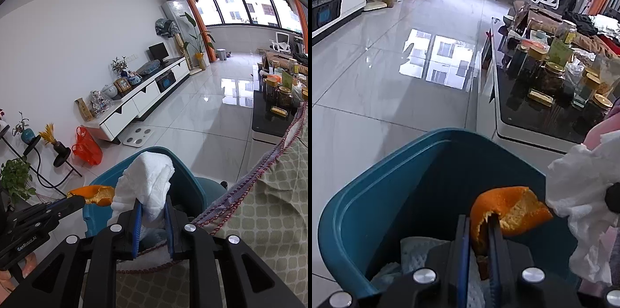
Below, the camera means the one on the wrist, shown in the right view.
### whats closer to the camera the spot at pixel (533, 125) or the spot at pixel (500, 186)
The spot at pixel (500, 186).

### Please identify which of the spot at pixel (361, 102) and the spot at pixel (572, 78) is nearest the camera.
Going with the spot at pixel (572, 78).

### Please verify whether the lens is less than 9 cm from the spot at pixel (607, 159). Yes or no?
No

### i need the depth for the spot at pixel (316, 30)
About 150 cm from the camera.

